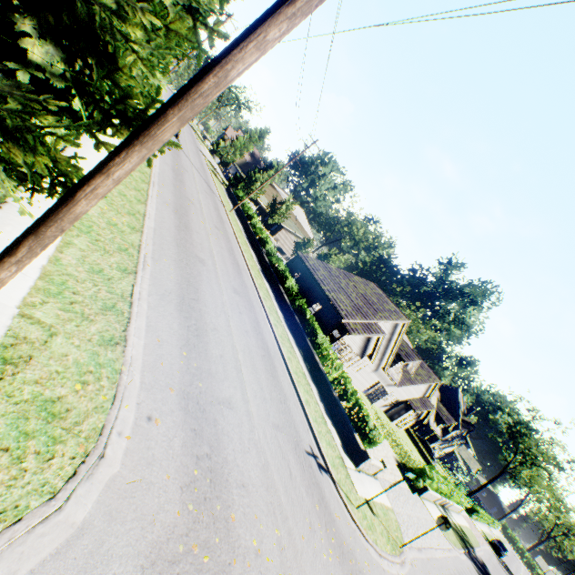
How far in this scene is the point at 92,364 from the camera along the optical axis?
17.0 feet

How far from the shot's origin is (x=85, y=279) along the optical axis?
640 cm

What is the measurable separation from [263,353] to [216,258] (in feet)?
21.0

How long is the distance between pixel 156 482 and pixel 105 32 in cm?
613

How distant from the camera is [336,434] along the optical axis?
1443cm

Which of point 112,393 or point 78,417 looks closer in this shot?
point 78,417

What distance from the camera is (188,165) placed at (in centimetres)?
2922

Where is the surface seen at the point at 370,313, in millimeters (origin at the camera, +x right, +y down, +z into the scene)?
(6925, 2168, 24314)

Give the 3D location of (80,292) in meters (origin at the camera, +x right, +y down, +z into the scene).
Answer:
(-4.30, 0.11, 6.03)

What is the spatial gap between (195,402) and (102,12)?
6.96m

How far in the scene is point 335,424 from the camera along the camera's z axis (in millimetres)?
15320

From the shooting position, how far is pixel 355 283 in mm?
28196

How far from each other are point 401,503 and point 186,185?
2523 cm

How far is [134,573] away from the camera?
3835 millimetres

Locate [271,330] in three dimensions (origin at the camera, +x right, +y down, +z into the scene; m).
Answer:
(-0.93, 2.49, 16.79)

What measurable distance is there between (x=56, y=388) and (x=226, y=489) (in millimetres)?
3920

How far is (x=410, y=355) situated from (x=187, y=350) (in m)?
27.8

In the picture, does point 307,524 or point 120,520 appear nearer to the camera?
point 120,520

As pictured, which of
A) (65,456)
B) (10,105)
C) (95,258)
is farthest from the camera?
(95,258)

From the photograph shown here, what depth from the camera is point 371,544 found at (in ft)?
33.3

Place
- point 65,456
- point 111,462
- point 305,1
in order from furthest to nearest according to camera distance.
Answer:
1. point 111,462
2. point 65,456
3. point 305,1

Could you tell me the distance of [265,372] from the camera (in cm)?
1199

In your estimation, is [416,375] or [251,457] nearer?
[251,457]
